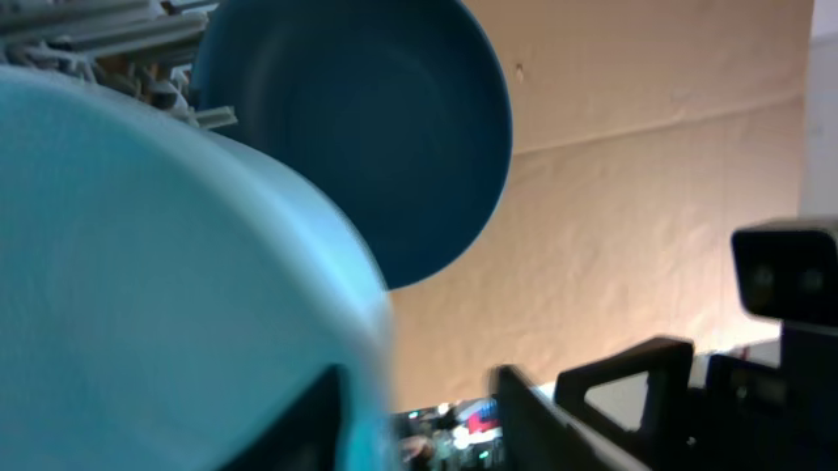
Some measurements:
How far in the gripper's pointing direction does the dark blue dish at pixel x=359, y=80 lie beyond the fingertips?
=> 8.7 in.
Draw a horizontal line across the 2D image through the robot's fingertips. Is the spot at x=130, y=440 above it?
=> No.
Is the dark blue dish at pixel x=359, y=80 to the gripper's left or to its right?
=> Left.
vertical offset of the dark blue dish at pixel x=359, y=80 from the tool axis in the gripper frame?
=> Up by 1.6 in.
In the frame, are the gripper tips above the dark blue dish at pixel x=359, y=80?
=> No.
